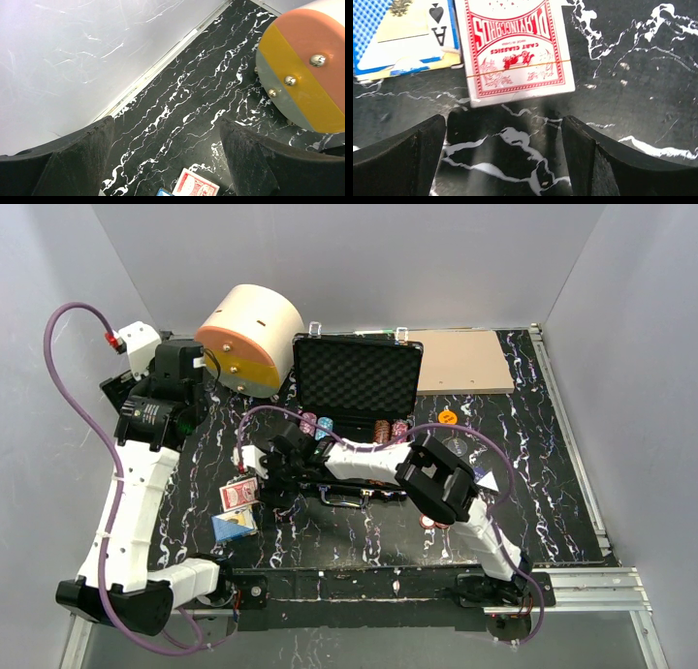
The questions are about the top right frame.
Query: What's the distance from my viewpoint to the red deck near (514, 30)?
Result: About 5.6 in
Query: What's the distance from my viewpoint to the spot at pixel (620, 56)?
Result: About 6.6 in
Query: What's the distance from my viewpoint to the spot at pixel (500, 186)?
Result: About 6.4 in
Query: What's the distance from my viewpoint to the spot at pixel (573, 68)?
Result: About 6.5 in
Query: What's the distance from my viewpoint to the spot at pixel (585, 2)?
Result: About 6.5 in
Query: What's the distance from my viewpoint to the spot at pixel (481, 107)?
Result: About 6.3 in
